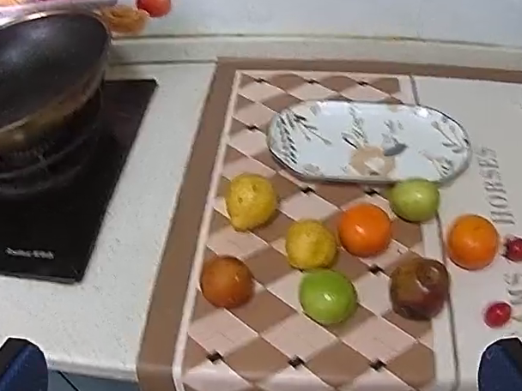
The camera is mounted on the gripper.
If the image is covered over from the top downward, is the dark red apple hidden before the black wok?
no

Using the usual image convention with the origin at the top-left corner, which has a greater row index: the lemon or the black wok?
the lemon

In a Ken Burns effect going from the brown fruit @ (x=227, y=281) to the black wok, does the view drift left or right?
left

Listing them right to left as the camera sees them, which should I name first, the dark red apple or the brown fruit @ (x=227, y=281)?
the dark red apple

Within the frame, could more equal-width items be lined up side by side to the right of the dark red apple than to its left?
no

Is it false that the oval patterned plate @ (x=369, y=142) is bigger than the dark red apple in real life?
no

